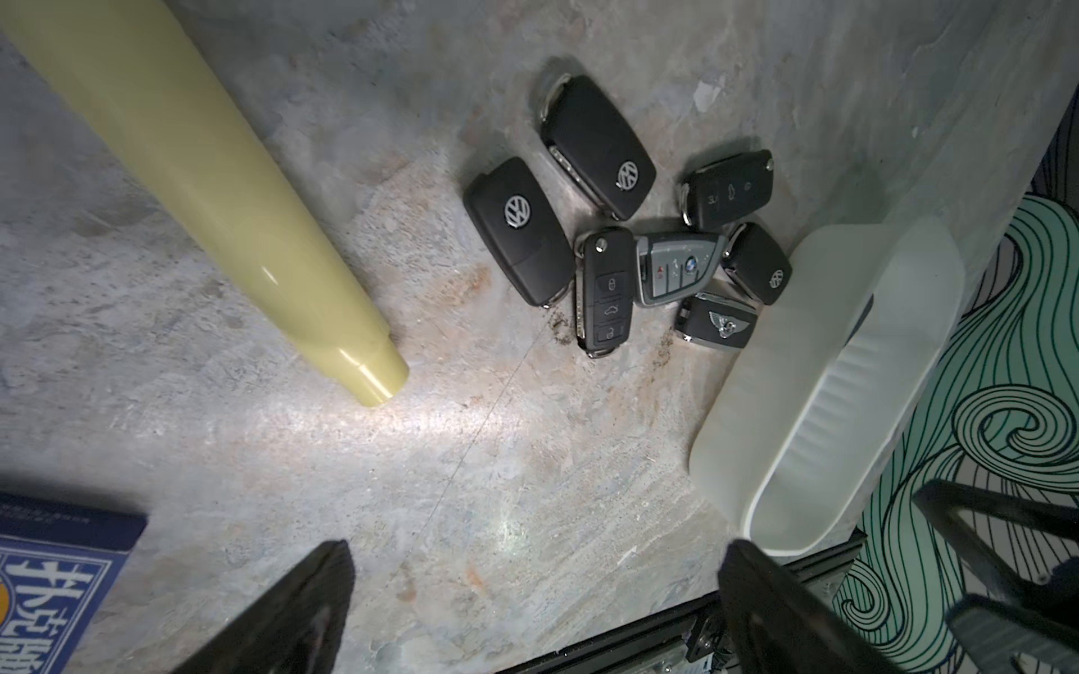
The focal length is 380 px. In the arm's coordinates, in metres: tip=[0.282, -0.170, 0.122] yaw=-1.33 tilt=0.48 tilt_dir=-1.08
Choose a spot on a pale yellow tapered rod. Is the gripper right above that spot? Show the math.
Pale yellow tapered rod: at (234, 204)
Going straight down, the gripper lands at: (431, 376)
Gap right in the image ≈ -0.057 m
Gap up in the image ≈ 0.079 m
Image right, in the arm's axes = (cos(yaw), sin(yaw)) = (cos(-1.33), sin(-1.33)) = (0.238, -0.971)
Image up, in the arm's axes = (-sin(yaw), cos(yaw)) = (0.971, 0.238)
Move = gap right × image right + gap up × image up = -0.057 × (0.238, -0.971) + 0.079 × (0.971, 0.238) = (0.063, 0.074) m
Goal = tip + move = (0.282, -0.170) + (0.063, 0.074) = (0.345, -0.096) m
Distance to move = √(0.063² + 0.074²) = 0.097 m
Lined up (within 0.02 m)? 0.097 ≥ 0.02, so no
